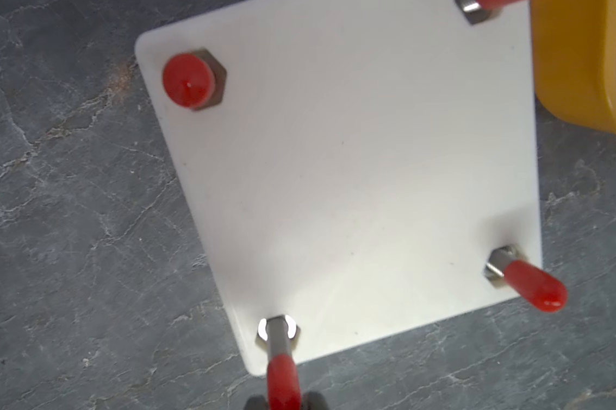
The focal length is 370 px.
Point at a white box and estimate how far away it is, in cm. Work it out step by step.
Position in the image: (362, 160)
Edge pixels: (190, 208), (533, 101)
Size in the image = √((533 - 190)² + (208 - 101)²) = 359 px
Real size ≈ 10.5 cm
Distance = focal length · real size / size in the image = 370 · 10.5 / 359 = 10.8 cm
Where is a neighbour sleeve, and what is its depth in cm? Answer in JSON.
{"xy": [186, 77], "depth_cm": 7.9}
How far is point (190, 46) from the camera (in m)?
0.095
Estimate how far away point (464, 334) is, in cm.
26.3
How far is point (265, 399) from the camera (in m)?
0.092
